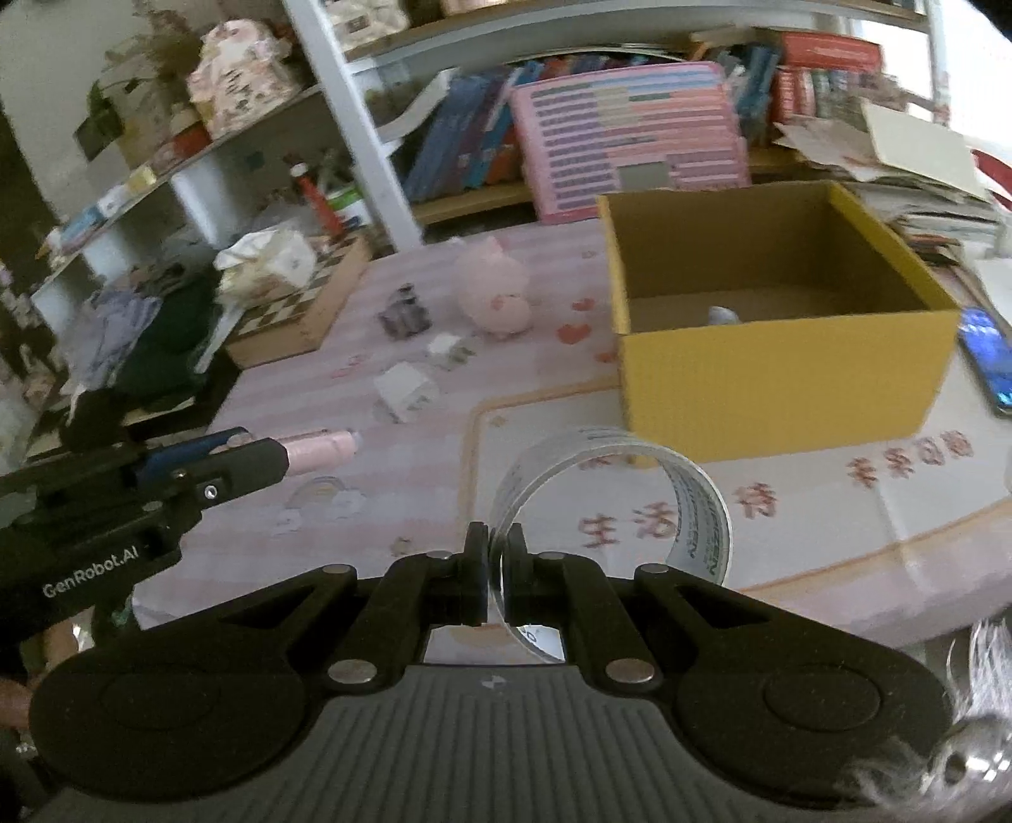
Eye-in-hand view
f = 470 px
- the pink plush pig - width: 2.7 inches
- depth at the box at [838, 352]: 8.4 inches
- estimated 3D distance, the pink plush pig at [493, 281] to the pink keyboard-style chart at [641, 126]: 13.8 inches
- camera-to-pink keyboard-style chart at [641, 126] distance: 20.9 inches
